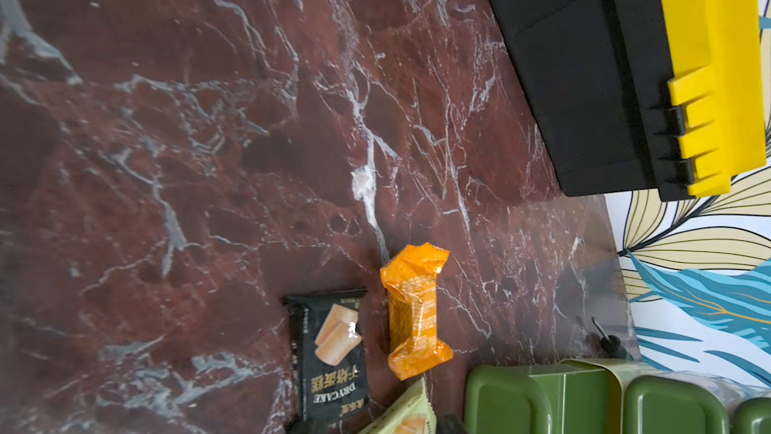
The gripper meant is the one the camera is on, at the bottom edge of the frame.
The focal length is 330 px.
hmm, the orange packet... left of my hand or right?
Right

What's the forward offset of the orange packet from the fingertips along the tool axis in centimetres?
Roughly 11.6 cm

